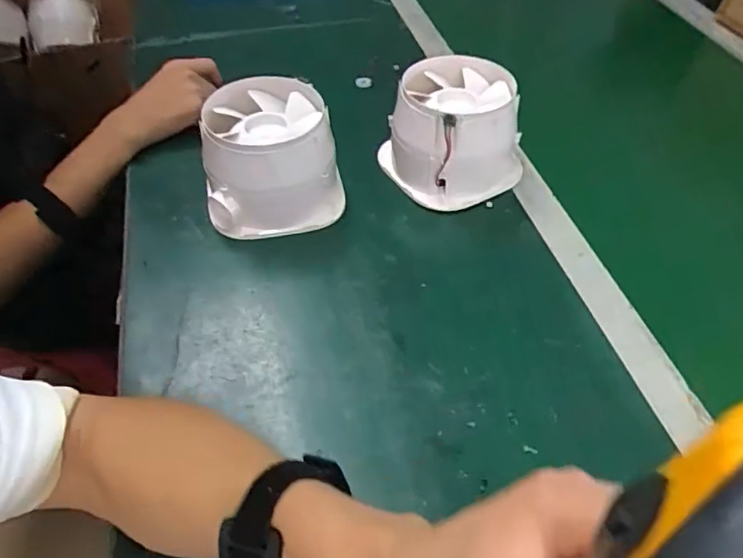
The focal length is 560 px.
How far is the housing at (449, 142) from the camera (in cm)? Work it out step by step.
Edge pixels: (449, 55), (449, 211)
True span ≈ 16.1 cm
Span in pixels = 211 - 55 = 156 px
Depth = focal length · true span / span in pixels = 560 · 16.1 / 156 = 57.8 cm
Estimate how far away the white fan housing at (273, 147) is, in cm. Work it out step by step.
Edge pixels: (270, 76), (270, 237)
True span ≈ 16.0 cm
Span in pixels = 237 - 76 = 161 px
Depth = focal length · true span / span in pixels = 560 · 16.0 / 161 = 55.7 cm
